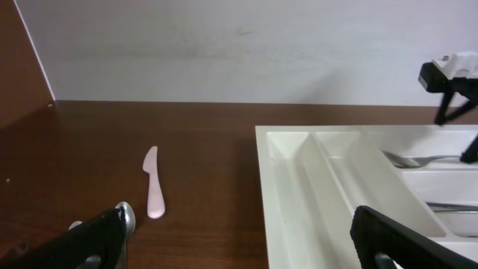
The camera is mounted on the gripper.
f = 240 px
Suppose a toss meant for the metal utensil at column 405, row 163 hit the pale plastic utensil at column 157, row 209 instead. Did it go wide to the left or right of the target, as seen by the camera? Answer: Left.
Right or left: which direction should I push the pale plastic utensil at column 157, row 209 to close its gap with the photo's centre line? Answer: Right.
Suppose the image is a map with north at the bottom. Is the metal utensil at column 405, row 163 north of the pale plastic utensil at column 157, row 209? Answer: No.
